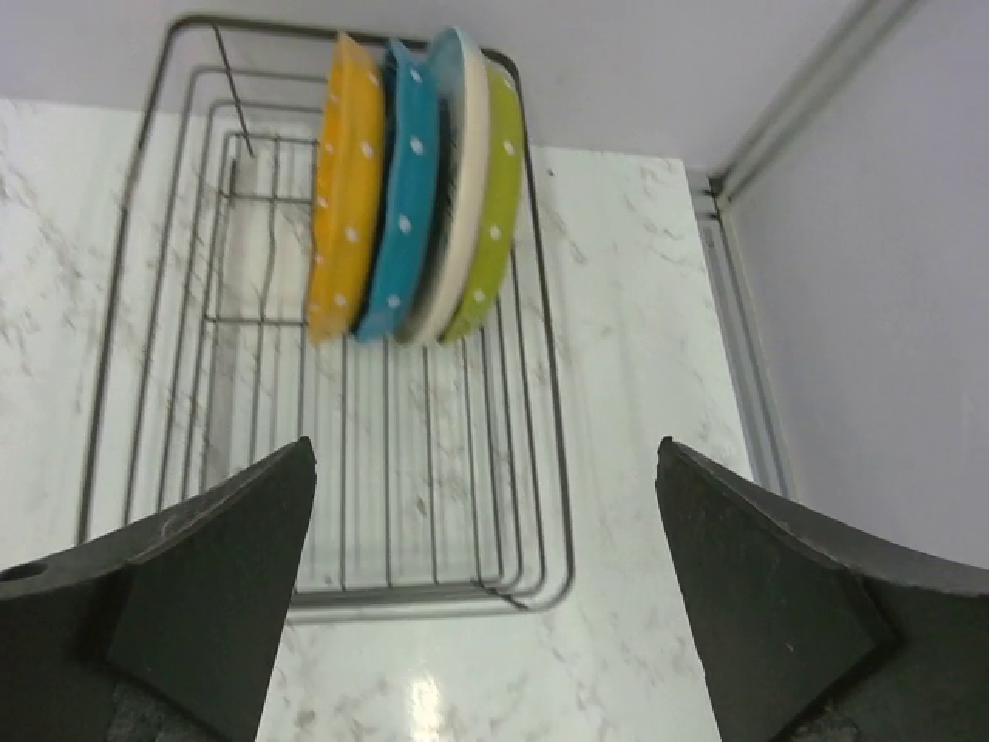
- For alignment with the teal plate at (410, 85), would you move the gripper left or right? Answer in JSON.
- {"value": "left"}
- Where's the dish rack at (441, 510) relative to the claw, left or right? Answer in JSON.
- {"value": "left"}
- Distance from the jaw tips to the teal plate at (410, 85) along the approach axis, in inches? Answer in JSON.
- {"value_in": 10.0}
- Sighting down the gripper, is the lime-green plate at (499, 209) within 2 inches of that line? Answer in JSON.
- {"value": false}
- After a 3 inches push forward along its pointing axis, is the end effector still shy of the dish rack at (441, 510)? Answer in JSON.
- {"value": true}
- Give the along-axis distance from the fingertip plane to the lime-green plate at (499, 209). (Unit: inches) Answer in JSON.
- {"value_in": 8.0}
